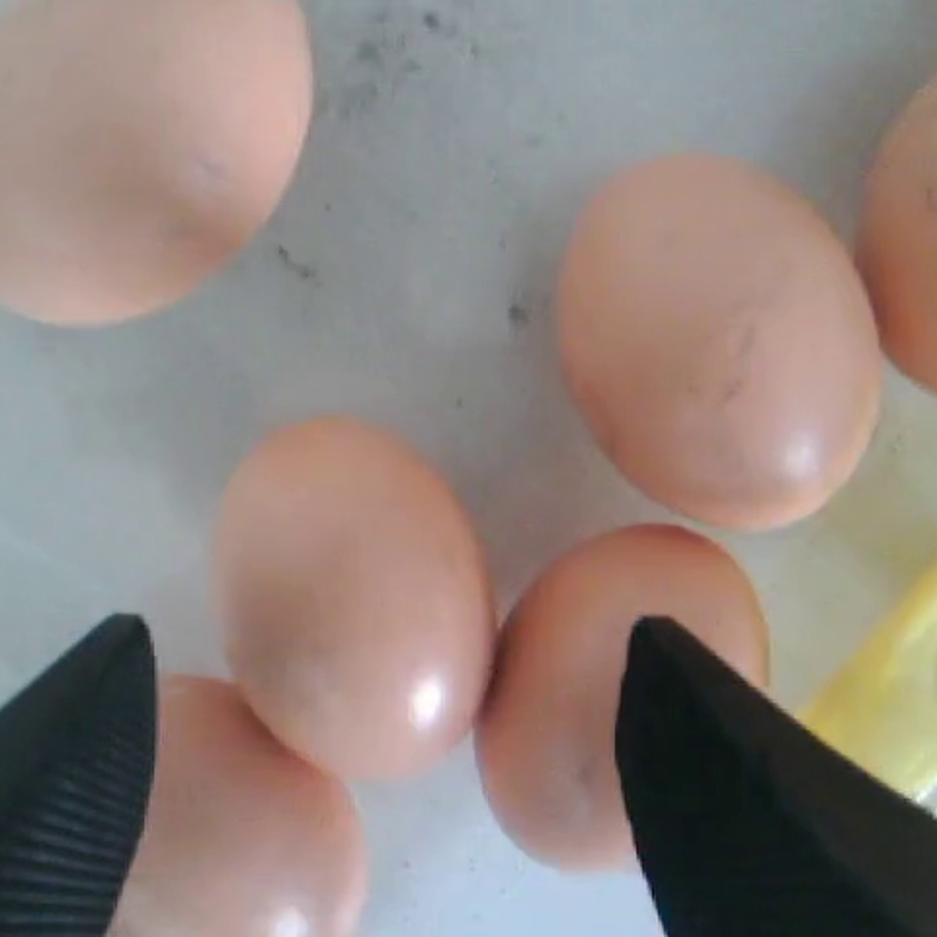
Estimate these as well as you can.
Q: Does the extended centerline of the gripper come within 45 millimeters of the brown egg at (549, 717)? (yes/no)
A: Yes
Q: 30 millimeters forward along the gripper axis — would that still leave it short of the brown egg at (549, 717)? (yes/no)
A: No
